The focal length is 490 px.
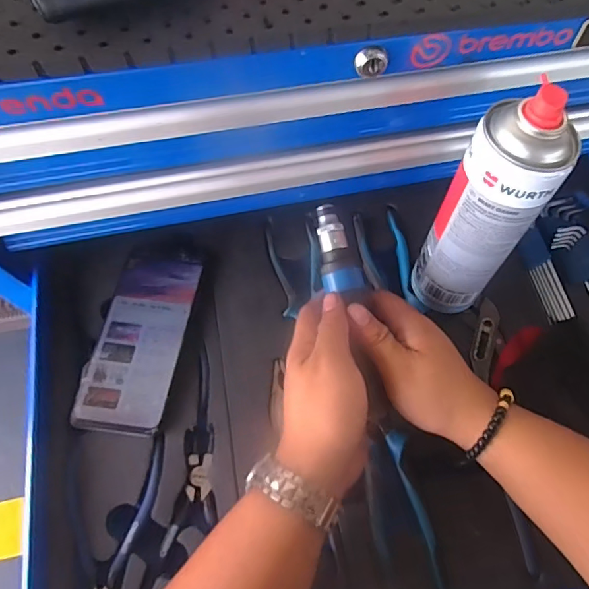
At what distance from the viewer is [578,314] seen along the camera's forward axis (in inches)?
17.30

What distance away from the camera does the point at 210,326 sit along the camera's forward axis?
1.518ft

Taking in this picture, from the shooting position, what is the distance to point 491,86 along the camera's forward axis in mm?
326

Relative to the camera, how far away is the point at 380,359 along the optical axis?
0.341 metres

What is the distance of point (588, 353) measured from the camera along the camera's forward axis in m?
0.420

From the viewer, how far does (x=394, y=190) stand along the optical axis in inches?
19.63

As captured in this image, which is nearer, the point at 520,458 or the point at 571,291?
the point at 520,458

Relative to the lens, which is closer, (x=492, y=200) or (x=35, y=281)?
(x=492, y=200)

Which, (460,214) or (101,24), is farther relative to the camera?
(460,214)

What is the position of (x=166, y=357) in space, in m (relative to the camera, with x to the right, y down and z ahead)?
(-0.108, 0.053, 0.441)

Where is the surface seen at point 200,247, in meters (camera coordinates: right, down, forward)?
(-0.088, -0.048, 0.482)

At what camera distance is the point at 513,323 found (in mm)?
437

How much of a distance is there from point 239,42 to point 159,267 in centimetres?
25.5

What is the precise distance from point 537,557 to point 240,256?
35.8 cm

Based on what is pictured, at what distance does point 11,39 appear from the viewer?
266 millimetres

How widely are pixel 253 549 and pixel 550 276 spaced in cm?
36.0

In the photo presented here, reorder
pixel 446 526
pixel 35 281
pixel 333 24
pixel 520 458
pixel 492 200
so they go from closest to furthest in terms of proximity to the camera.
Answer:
pixel 333 24
pixel 492 200
pixel 520 458
pixel 446 526
pixel 35 281

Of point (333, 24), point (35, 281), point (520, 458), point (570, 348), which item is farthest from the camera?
point (35, 281)

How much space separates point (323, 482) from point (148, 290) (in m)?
0.251

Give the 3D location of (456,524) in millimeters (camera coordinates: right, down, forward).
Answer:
(129, 180, 382)

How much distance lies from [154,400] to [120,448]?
4.4cm

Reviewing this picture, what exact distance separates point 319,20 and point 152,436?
339mm

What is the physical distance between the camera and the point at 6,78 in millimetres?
265
